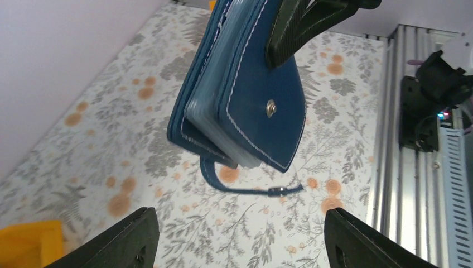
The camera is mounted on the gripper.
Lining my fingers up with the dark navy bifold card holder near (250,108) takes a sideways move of 0.4cm to the right.
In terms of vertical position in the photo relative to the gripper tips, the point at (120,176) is further up.
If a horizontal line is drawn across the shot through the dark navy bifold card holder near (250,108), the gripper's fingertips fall below it.
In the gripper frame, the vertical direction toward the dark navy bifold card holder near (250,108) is up.
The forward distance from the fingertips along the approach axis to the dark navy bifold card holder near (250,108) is 2.9cm.
